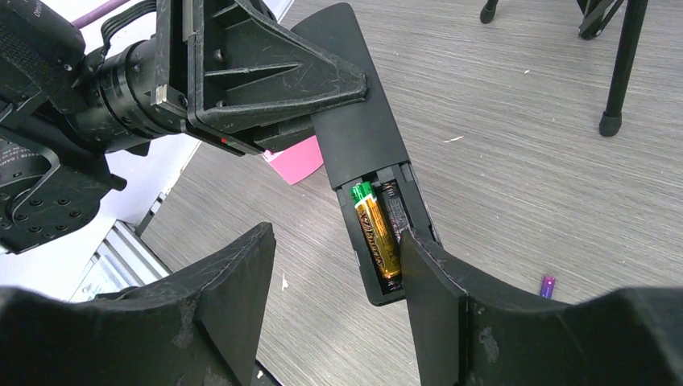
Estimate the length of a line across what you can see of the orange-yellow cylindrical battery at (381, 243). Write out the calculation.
True size ≈ 4.2 cm
Edges: (359, 183), (394, 276)
Size in the image = sqrt((394 - 359)^2 + (276 - 183)^2) = 99 px
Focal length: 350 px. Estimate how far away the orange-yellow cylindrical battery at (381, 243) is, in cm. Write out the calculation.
Distance = focal length * true size / size in the image = 350 * 4.2 / 99 = 14.8 cm
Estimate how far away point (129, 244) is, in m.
0.636
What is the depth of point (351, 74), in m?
0.162
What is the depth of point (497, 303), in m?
0.067
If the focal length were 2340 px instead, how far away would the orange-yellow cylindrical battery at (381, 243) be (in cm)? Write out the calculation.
Distance = focal length * true size / size in the image = 2340 * 4.2 / 99 = 99.3 cm
